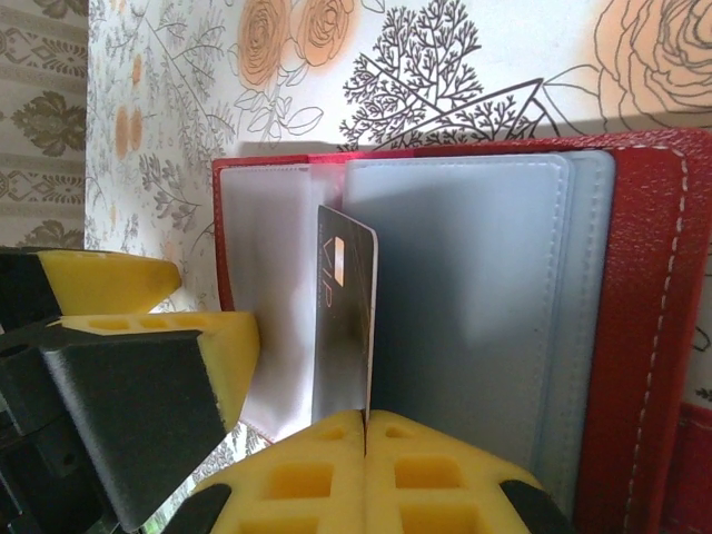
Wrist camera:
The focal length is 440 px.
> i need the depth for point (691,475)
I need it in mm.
67 mm
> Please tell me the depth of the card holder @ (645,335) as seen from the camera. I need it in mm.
67 mm
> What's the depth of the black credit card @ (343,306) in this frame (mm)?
104 mm
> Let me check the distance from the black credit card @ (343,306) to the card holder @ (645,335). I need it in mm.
61 mm
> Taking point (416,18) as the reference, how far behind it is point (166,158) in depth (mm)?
143 mm
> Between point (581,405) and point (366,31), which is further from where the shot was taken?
point (366,31)
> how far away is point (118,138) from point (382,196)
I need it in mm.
312 mm
